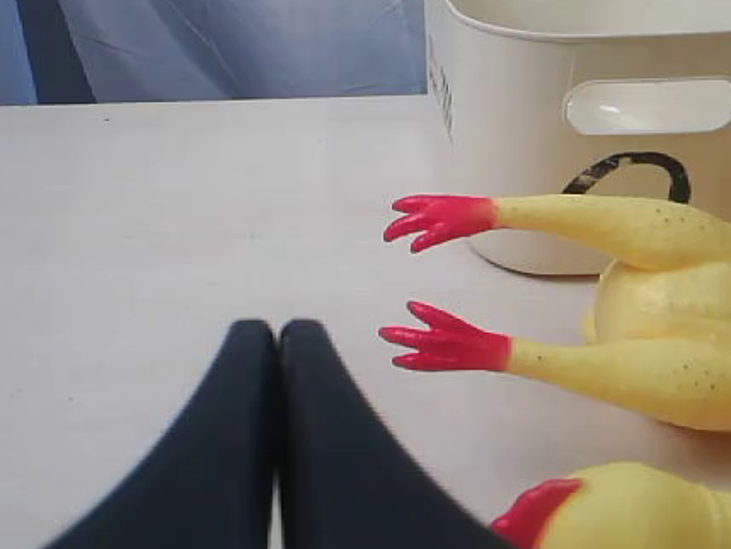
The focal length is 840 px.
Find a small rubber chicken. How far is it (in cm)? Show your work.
Location: (702, 321)
Endpoints: (591, 397), (624, 198)
Apparent span = √((624 − 591)² + (397 − 198)²) = 202 px
Actual span ≈ 7.9 cm
Distance from the camera = focal length × actual span ÷ apparent span = 840 × 7.9 ÷ 202 = 32.9 cm
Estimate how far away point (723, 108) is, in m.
0.414
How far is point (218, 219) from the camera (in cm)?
54.5
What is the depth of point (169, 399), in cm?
40.2
